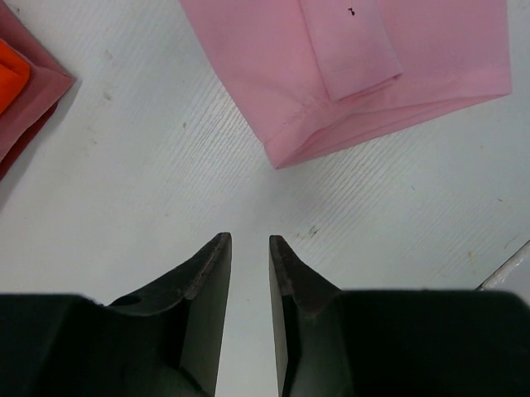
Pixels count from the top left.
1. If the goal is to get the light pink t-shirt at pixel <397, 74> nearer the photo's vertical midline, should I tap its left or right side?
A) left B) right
B
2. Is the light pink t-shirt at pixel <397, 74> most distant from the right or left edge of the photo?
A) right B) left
B
